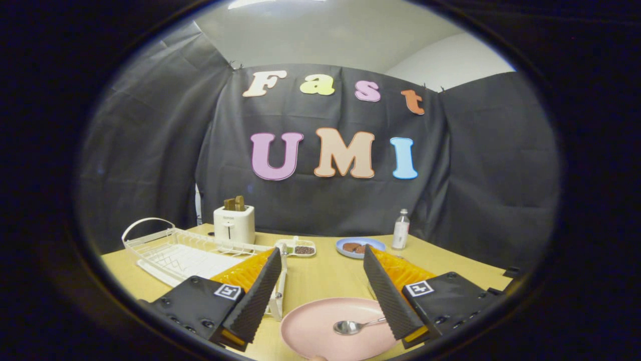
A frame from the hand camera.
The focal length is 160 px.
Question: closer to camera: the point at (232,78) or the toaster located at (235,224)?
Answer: The toaster located at (235,224) is nearer.

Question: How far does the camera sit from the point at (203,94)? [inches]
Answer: The depth is 26.6 in.

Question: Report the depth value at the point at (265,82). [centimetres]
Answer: About 86.3 cm from the camera.

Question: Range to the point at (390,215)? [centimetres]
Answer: It's 95.6 cm away.

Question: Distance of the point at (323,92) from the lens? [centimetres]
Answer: Estimated at 92.5 cm.

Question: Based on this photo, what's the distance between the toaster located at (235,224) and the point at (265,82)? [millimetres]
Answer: Straight line: 1053 mm.

